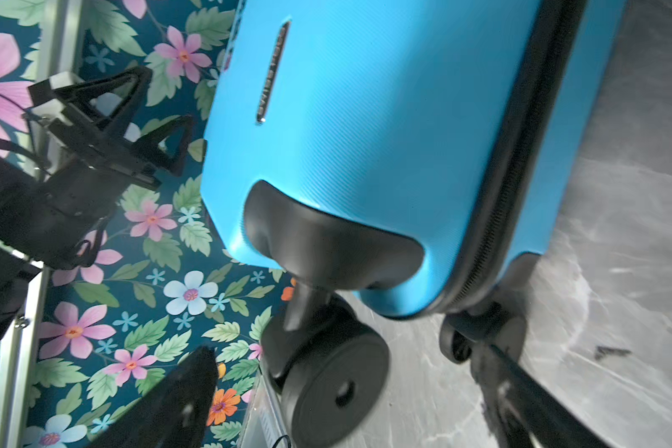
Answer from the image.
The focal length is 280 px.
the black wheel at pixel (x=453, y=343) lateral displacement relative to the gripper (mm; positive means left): -89
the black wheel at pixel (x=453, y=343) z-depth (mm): 226
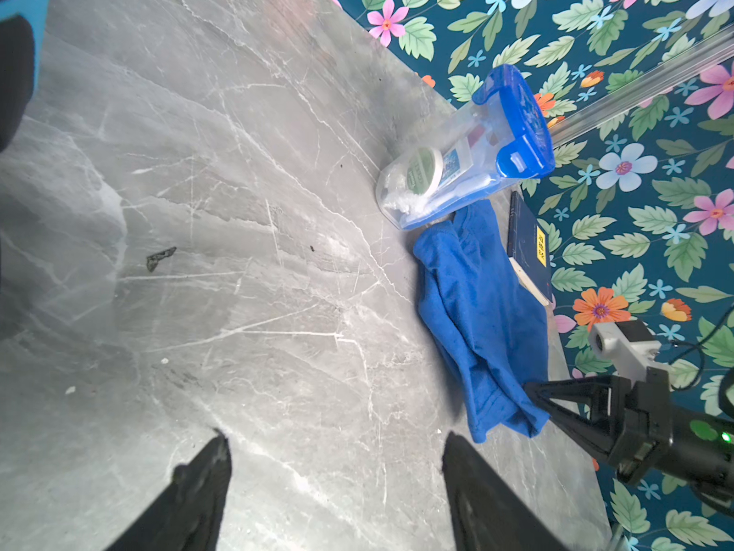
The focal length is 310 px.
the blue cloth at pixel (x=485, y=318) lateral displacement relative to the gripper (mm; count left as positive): -180
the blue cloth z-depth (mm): 375
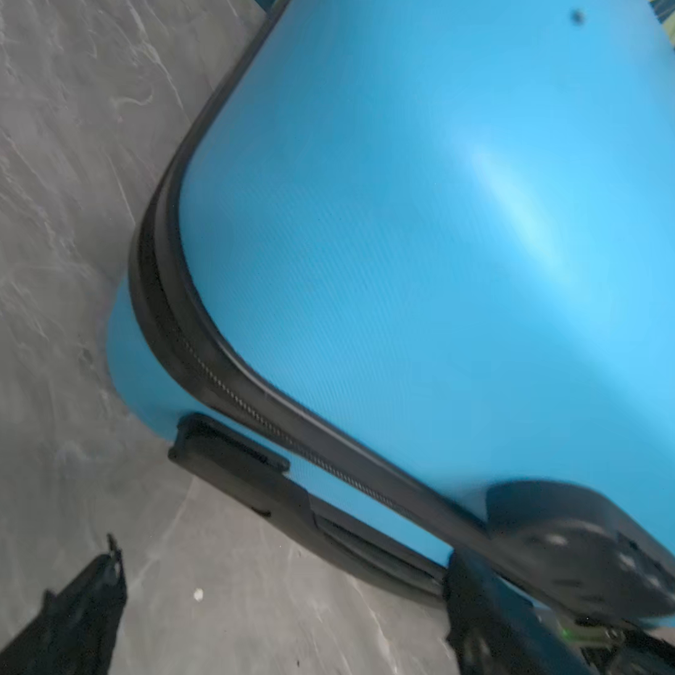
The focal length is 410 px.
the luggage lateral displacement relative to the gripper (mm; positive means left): -33
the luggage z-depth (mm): 96
